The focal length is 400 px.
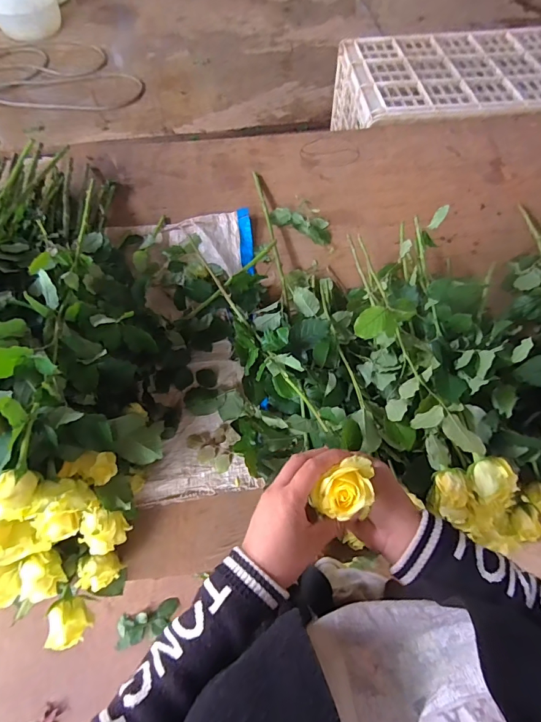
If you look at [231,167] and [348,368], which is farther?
[231,167]

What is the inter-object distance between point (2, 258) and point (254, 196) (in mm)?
499

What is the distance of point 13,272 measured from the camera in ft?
1.86

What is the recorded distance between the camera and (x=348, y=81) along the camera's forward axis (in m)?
1.31

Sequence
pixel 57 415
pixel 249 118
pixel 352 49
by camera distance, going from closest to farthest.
pixel 57 415, pixel 352 49, pixel 249 118

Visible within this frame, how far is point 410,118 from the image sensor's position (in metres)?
1.07

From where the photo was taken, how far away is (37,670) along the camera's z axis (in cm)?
112.1

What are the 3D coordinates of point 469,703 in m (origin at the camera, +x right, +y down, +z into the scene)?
(0.107, 0.184, 0.215)

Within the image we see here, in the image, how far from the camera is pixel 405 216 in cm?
83.8

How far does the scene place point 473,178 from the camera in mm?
898

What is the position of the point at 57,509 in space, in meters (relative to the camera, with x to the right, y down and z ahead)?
(-0.207, 0.144, 0.390)

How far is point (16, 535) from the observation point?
397mm

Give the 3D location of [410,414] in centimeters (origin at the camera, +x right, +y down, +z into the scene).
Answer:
(18.1, 7.0, 51.8)

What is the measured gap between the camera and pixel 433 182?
88.8cm

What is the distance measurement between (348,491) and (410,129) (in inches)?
39.32

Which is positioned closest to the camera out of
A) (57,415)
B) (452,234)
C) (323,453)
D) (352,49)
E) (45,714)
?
(323,453)

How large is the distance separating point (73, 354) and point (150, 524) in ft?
0.87

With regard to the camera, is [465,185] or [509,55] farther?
[509,55]

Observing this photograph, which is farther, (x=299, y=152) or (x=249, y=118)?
(x=249, y=118)

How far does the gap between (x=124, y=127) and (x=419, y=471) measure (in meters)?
2.52

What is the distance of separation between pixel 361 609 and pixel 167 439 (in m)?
0.39

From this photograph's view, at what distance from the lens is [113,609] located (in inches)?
46.38

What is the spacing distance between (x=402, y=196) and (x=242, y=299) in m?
0.44
